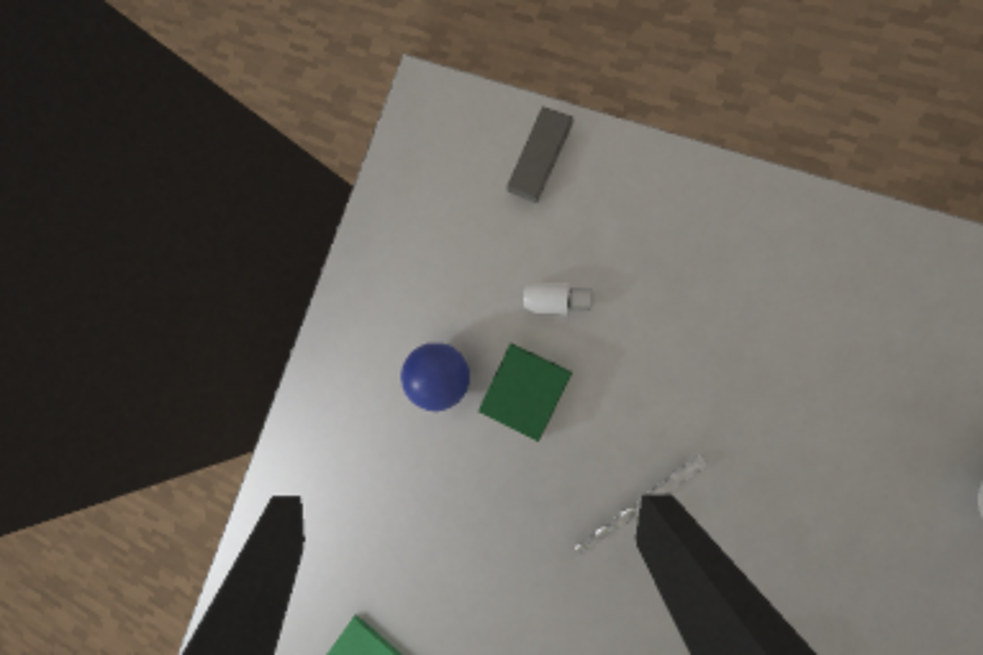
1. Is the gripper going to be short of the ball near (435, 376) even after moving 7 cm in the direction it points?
Yes.
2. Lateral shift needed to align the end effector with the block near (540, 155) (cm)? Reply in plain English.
Relative to the jaws, the side-to-side position of the block near (540, 155) is 5.6 cm right.
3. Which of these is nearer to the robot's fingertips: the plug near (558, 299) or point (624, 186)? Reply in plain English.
Of point (624, 186) and the plug near (558, 299), the fingertips are closer to the plug near (558, 299).
